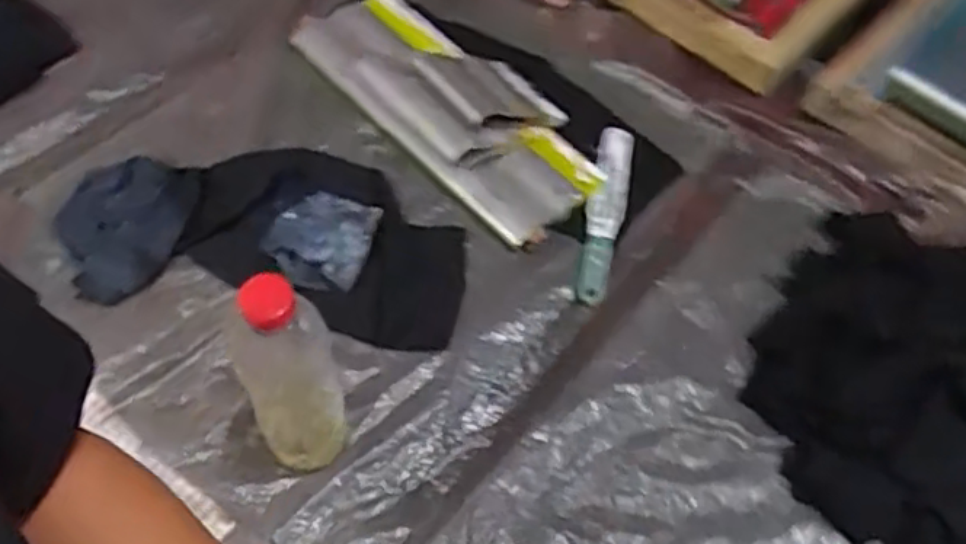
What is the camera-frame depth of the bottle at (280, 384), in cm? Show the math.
Edges: (250, 276), (330, 463)
Actual size across the line of sight ≈ 14.4 cm
Size in the image = sqrt((330 - 250)^2 + (463 - 276)^2) = 203 px
Focal length ≈ 860 px
Distance from the camera = focal length * actual size / size in the image = 860 * 14.4 / 203 = 61.0 cm
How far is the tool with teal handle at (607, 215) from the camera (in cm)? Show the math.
Edges: (622, 128), (585, 304)
Actual size across the line of sight ≈ 17.5 cm
Size in the image = sqrt((622 - 585)^2 + (304 - 128)^2) = 180 px
Distance from the camera = focal length * actual size / size in the image = 860 * 17.5 / 180 = 83.6 cm
